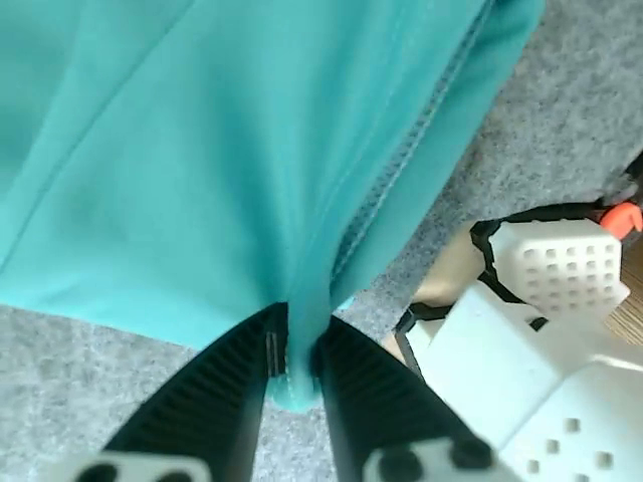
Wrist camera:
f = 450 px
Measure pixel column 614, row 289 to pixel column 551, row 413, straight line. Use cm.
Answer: Looks like 11.8cm.
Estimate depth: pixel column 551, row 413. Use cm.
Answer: About 12.5cm.
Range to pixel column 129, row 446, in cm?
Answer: Maybe 7.9cm.
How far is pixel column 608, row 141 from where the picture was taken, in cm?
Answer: It's about 18.6cm away.
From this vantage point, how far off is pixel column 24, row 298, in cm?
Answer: 13.3cm, roughly.
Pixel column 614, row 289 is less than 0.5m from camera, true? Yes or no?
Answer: Yes
